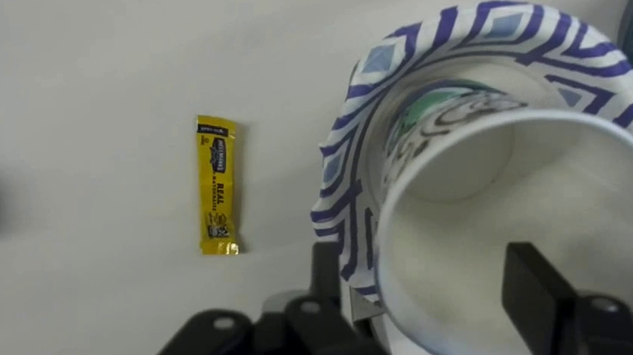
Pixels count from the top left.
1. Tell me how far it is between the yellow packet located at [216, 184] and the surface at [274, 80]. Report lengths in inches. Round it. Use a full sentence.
Measured point to point, the yellow packet located at [216, 184] and the surface at [274, 80] are 3 inches apart.
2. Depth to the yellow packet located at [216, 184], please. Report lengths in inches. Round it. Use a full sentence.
The distance between the camera and the yellow packet located at [216, 184] comes out to 16 inches.
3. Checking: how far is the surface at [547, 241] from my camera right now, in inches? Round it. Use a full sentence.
Looking through the camera, the surface at [547, 241] is about 8 inches away.
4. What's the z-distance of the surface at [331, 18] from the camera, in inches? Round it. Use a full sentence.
In camera coordinates, the surface at [331, 18] has a depth of 14 inches.
